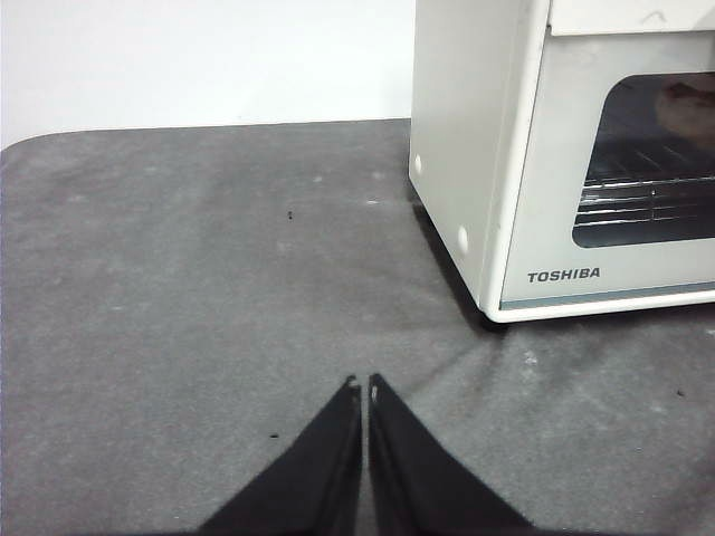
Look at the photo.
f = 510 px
I need the actual distance from the spot at pixel (x=467, y=381) to the oven at (x=525, y=168), not the on-screen one. Answer: 11.9 centimetres
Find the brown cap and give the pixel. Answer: not in this picture
Which object has the greater depth, the spot at pixel (x=141, y=240) or the spot at pixel (x=322, y=46)? Answer: the spot at pixel (x=322, y=46)
